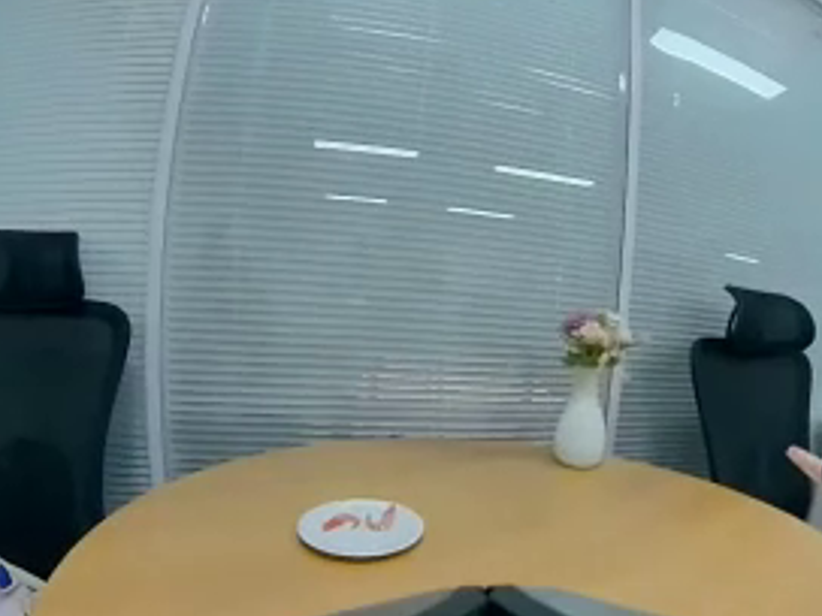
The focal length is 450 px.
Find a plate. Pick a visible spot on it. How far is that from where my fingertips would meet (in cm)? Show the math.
Where the fingertips would meet: pixel (496, 559), depth ≈ 11.0 cm
Plate: pixel (358, 526), depth ≈ 53.3 cm
Forward = object depth - fingertip depth = 53.3 - 11.0 = 42.3 cm
Right of the fingertips ≈ -14.0 cm
Down from the fingertips ≈ 16.6 cm
Distance = sqrt(forward^2 + right^2 + down^2) = sqrt(42.3^2 + (-14.0)^2 + 16.6^2) = 47.5 cm
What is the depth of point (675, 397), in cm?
117.5
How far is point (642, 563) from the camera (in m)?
0.496
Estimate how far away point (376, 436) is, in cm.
100.2
